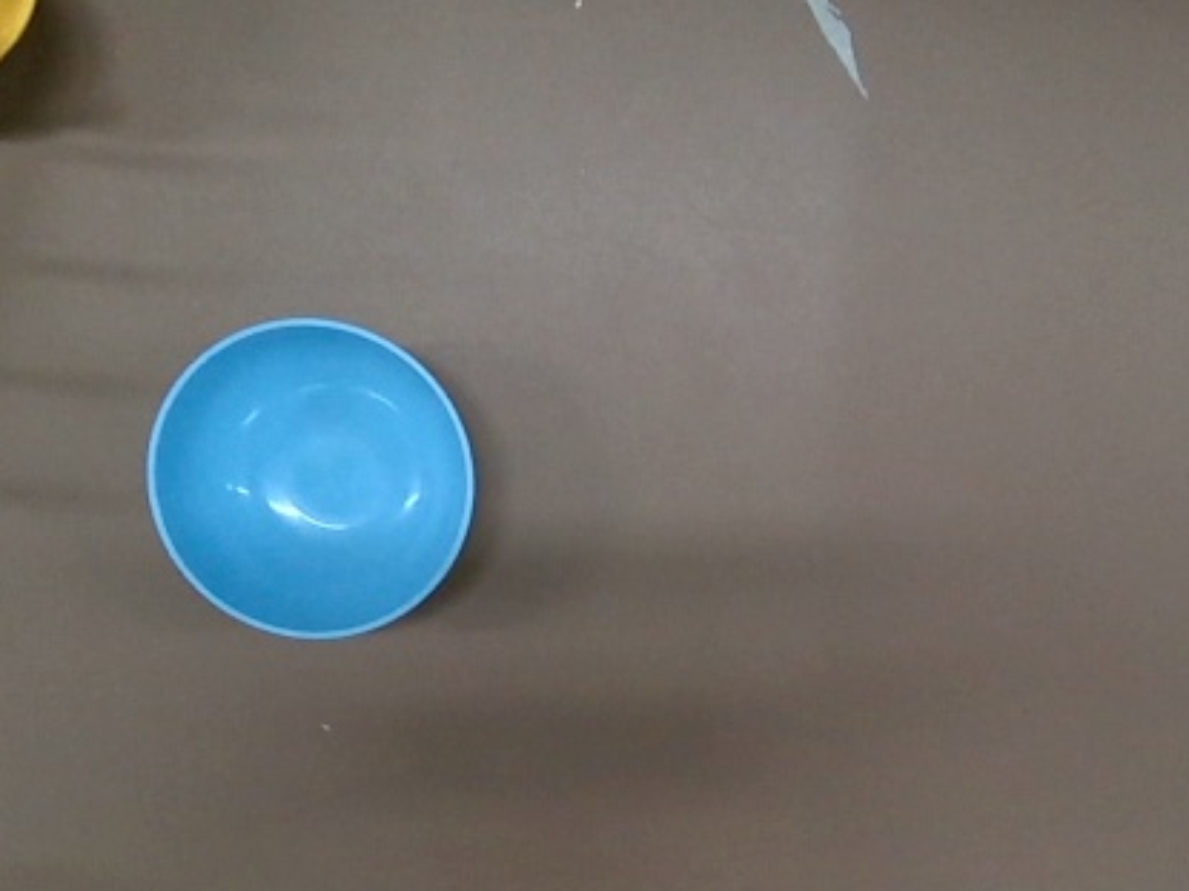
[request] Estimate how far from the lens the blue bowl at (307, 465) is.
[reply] About 50.2 centimeters from the camera.
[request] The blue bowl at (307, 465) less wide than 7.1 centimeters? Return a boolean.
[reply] false
